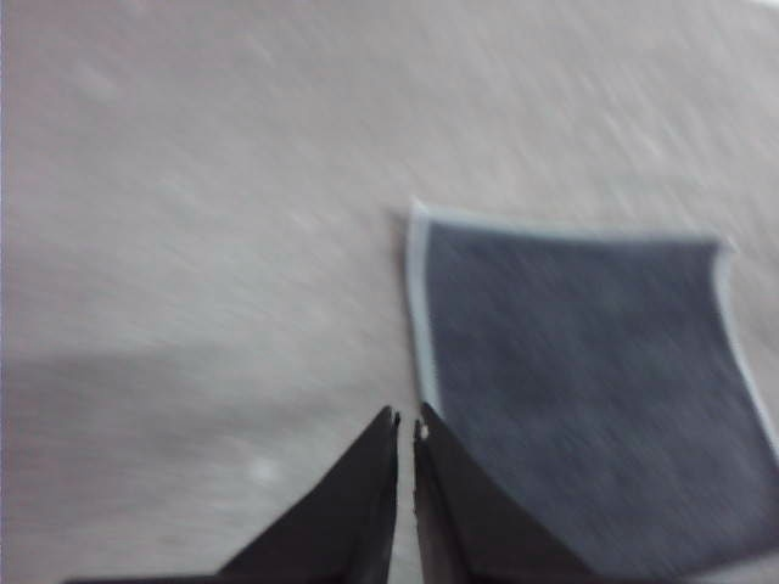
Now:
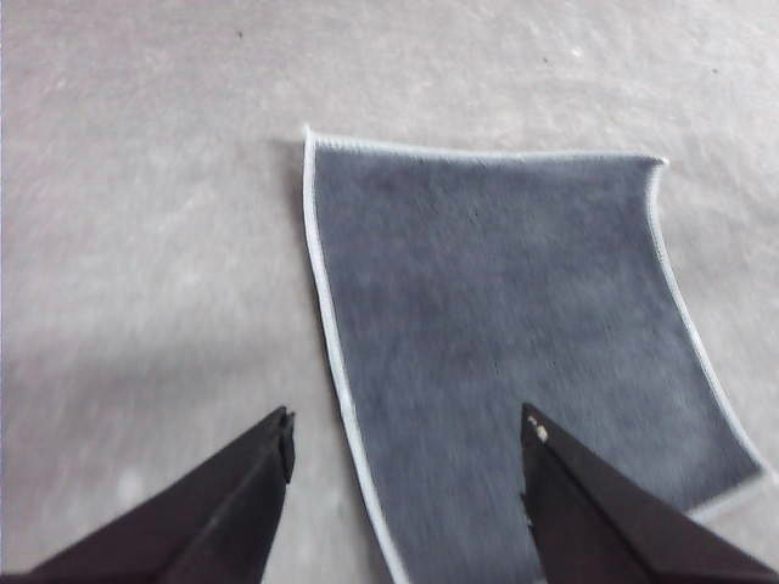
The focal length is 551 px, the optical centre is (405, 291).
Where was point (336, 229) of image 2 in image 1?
[436, 284]
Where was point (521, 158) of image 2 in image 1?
[597, 235]
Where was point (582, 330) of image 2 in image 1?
[648, 390]
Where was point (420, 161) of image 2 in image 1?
[508, 233]
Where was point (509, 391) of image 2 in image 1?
[578, 434]
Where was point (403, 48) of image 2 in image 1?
[498, 140]
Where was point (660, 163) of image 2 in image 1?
[730, 248]
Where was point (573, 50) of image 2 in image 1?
[651, 146]
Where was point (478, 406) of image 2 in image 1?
[550, 444]
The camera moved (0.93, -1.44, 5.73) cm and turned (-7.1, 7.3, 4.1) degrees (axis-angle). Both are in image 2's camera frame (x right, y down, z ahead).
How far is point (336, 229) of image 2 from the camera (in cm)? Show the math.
Match in image 1: (436, 284)
Lens distortion: small
Corrected for the turn = (436, 284) rotated by (7.1, -7.3, -4.1) degrees = (363, 215)
Shift in x = 363 − 336 = 27 px
Pixels from centre = 363 − 405 = -42 px
Depth = (focal length × move right − pixels from centre × move ahead) ÷ shift = (551 × 0.93 − (-42) × 5.73) ÷ 27 = (512.43 − (-240.66)) ÷ 27 = 753.09 ÷ 27 = 27.9 cm
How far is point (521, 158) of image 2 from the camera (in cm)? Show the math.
Match in image 1: (597, 235)
Lens distortion: small
Corrected for the turn = (597, 235) rotated by (7.1, -7.3, -4.1) degrees = (518, 157)
Shift in x = 518 − 521 = -3 px, too small to triangulate
Depth by eye ≈ 36.3 cm
